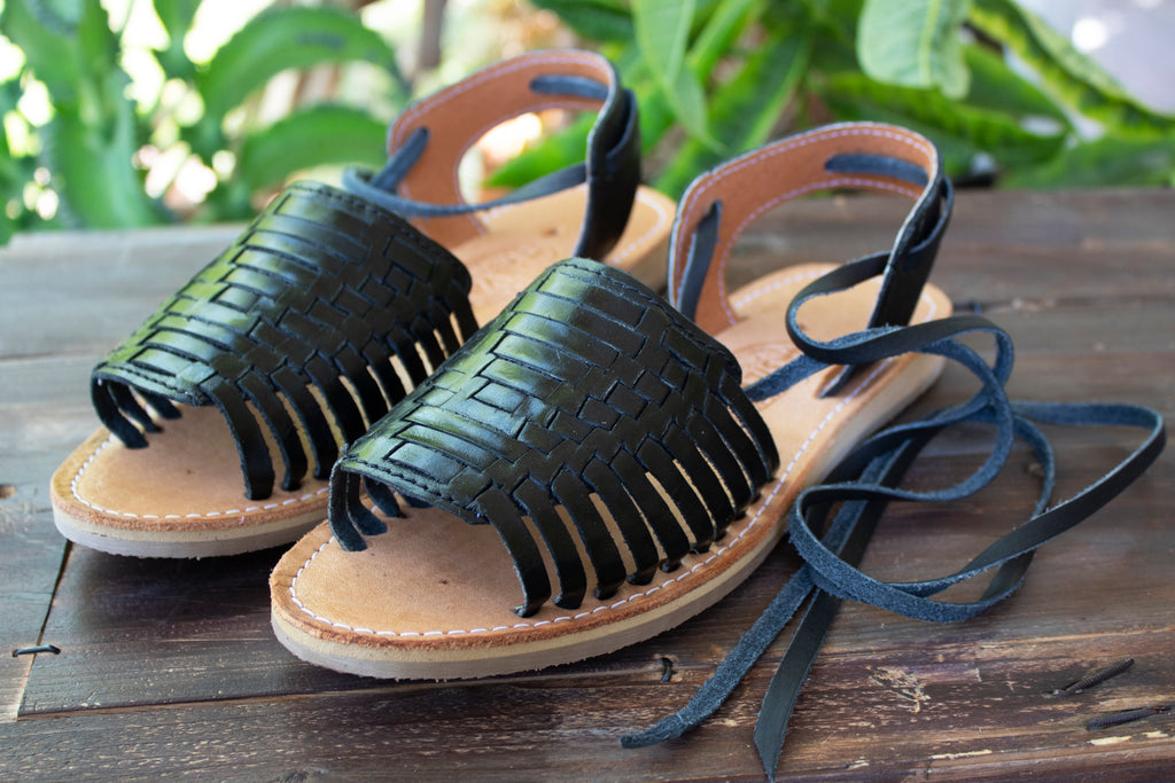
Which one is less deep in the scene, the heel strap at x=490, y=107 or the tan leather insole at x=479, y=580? The tan leather insole, it seems.
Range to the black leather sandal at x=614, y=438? 40.2 centimetres from the camera.
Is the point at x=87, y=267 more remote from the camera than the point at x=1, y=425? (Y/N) Y
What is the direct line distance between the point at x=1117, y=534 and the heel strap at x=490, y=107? I'd say 27.3 centimetres.
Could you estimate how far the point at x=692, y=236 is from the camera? Around 50.2 centimetres.
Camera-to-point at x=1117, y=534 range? About 45.9 centimetres.
